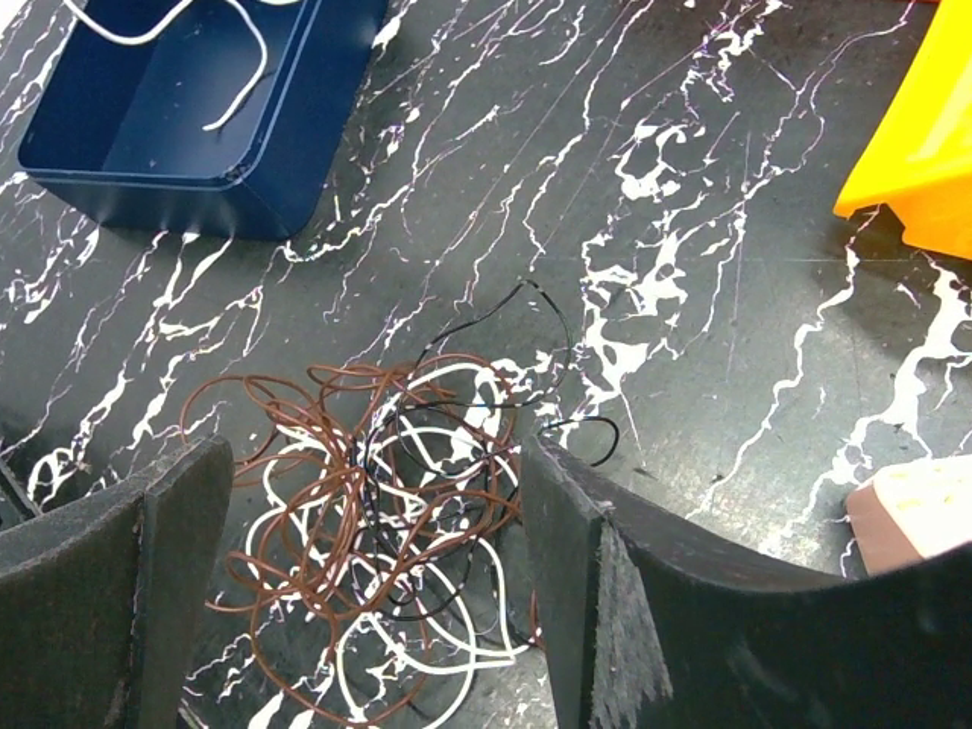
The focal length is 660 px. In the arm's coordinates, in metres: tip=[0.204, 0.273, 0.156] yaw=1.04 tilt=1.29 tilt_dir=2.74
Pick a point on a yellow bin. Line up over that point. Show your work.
Yellow bin: at (951, 166)
Going straight down, the gripper lands at: (520, 534)
Offset right in the image ~ 0.155 m
Offset up in the image ~ 0.091 m
Image right, in the arm's axes = (cos(yaw), sin(yaw)) = (cos(1.04), sin(1.04)) = (0.506, 0.862)
Image up, in the arm's axes = (-sin(yaw), cos(yaw)) = (-0.862, 0.506)
Move = offset right * image right + offset up * image up = 0.155 * (0.506, 0.862) + 0.091 * (-0.862, 0.506) = (0.000, 0.180) m
Goal = tip + move = (0.204, 0.273) + (0.000, 0.180) = (0.204, 0.453) m
Distance to move = sqrt(0.000**2 + 0.180**2) = 0.180 m
Lined up before moving (within 0.02 m)? 0.180 >= 0.02, so no
